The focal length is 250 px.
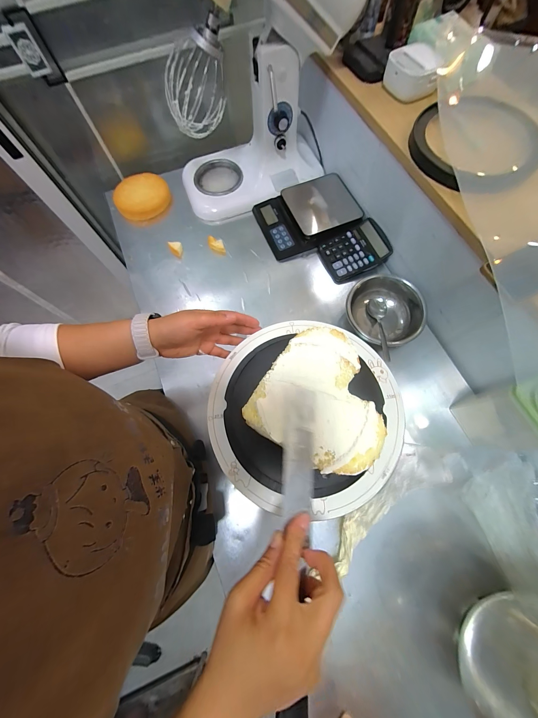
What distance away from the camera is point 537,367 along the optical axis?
0.354 m

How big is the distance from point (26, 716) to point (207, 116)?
82.2cm

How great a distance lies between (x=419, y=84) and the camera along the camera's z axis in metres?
0.489

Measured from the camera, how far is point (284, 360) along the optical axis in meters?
0.313

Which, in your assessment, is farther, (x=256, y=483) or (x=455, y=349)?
(x=455, y=349)

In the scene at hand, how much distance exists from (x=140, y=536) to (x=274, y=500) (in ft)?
0.608

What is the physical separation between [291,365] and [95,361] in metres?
0.262

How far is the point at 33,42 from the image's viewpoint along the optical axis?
1.729 feet

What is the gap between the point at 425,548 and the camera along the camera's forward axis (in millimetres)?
560

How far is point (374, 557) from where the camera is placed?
0.603m

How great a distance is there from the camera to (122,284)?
104.1cm

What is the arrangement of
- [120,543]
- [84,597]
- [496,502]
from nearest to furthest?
[84,597] → [120,543] → [496,502]

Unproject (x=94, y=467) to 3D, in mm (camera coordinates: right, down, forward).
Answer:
(-133, 83, 194)

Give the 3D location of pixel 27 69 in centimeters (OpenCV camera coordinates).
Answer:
(-51.5, -61.8, 54.3)

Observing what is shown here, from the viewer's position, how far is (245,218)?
0.702m

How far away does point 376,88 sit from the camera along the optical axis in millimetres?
537

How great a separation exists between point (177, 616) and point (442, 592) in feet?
4.027

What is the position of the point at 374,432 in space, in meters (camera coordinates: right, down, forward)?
(0.120, 0.083, 0.288)

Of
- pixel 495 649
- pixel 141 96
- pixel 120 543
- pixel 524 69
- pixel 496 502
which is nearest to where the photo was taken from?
pixel 120 543

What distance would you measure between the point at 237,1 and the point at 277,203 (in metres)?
0.369

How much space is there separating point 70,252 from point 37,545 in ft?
4.225

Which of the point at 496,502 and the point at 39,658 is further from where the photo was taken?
the point at 496,502

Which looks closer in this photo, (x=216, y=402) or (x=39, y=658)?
(x=39, y=658)
